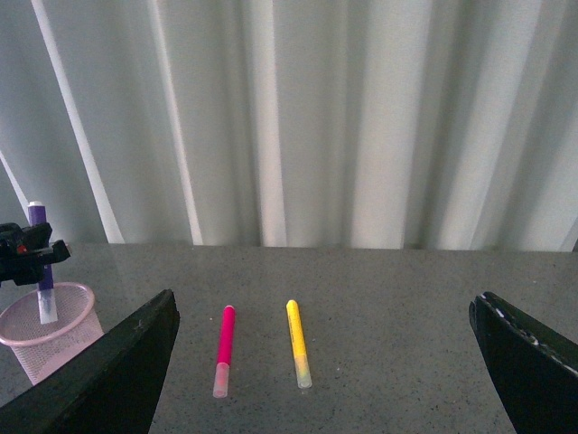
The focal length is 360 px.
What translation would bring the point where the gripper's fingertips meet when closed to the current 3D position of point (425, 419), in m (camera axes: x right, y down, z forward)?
(0.132, 0.180, 0.265)

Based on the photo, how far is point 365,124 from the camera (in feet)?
1.801

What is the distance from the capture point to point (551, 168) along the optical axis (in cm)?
57.5

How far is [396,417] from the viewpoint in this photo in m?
0.368

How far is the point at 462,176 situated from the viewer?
0.575 m

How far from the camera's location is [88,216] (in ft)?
2.293

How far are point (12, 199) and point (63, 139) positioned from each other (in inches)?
6.64

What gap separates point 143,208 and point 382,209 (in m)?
0.434

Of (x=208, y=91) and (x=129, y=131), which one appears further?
(x=129, y=131)

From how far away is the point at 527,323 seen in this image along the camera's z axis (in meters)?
0.081

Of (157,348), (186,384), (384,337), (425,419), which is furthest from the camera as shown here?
(384,337)

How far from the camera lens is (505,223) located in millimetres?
659

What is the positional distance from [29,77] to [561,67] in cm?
79.4

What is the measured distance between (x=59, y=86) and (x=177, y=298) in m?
0.376

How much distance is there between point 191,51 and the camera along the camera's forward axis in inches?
20.12

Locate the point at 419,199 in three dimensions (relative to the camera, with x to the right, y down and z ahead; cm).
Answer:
(22.9, -3.9, 63.3)

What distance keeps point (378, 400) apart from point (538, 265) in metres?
0.401

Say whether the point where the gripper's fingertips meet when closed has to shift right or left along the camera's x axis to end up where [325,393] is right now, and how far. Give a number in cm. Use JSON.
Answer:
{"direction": "right", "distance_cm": 3.2}

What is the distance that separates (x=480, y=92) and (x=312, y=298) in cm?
38.4

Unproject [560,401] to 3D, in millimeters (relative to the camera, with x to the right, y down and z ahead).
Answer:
(53, 35, 70)

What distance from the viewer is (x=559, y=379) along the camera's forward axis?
70 mm

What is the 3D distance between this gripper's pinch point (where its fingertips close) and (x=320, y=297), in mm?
446

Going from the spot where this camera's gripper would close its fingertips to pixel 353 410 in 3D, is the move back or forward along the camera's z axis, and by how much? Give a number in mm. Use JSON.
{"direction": "forward", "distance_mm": 275}

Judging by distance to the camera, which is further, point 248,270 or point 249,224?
point 249,224

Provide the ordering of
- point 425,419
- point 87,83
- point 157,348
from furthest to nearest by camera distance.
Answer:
point 87,83, point 425,419, point 157,348

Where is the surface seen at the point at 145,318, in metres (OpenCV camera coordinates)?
(-0.034, 0.023, 0.084)

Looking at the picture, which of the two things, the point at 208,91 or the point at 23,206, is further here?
the point at 23,206
